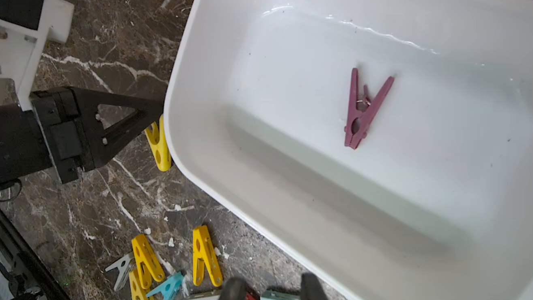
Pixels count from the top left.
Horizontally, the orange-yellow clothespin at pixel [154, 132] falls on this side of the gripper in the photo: left
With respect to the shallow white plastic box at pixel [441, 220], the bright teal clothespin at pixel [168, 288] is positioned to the left in the frame.
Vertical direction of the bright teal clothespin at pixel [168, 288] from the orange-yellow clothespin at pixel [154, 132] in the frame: down
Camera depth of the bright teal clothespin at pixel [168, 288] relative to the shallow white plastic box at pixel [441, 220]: farther.
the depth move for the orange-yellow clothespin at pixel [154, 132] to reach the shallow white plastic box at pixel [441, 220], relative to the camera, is closer
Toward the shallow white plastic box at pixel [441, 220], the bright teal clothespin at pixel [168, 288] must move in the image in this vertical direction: up.
